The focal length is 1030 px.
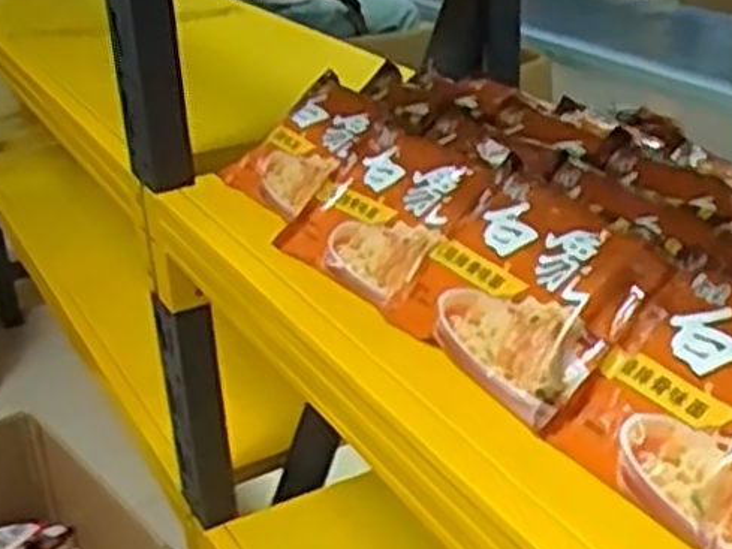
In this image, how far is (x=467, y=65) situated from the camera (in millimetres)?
1108

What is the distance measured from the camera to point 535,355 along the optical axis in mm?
587

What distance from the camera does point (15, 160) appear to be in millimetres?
2130

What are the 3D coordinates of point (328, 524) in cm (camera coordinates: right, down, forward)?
(-4.0, 26.7, 111.5)

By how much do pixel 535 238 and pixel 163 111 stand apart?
504 millimetres

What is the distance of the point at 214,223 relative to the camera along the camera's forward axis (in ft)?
3.180

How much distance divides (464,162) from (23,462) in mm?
873

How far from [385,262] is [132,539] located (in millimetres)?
884

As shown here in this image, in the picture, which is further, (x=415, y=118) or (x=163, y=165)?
(x=163, y=165)

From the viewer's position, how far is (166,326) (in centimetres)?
102.2

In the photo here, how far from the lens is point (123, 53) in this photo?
921 millimetres

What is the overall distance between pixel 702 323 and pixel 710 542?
0.118m

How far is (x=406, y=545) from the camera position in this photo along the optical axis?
1.088m

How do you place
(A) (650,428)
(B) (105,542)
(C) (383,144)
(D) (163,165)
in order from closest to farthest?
(A) (650,428), (C) (383,144), (D) (163,165), (B) (105,542)

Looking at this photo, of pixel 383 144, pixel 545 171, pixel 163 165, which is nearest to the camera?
pixel 545 171

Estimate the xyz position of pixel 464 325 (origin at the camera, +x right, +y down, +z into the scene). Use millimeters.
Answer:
(60, 31, 629)

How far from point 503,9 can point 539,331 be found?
59.2 centimetres

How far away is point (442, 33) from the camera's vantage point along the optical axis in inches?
42.58

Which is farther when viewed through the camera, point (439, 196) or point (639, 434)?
point (439, 196)

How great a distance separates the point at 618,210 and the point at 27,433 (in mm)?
958

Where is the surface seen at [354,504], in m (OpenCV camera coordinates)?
(-0.013, 0.248, 1.121)

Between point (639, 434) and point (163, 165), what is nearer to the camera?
point (639, 434)

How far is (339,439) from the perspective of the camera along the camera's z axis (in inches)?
46.27
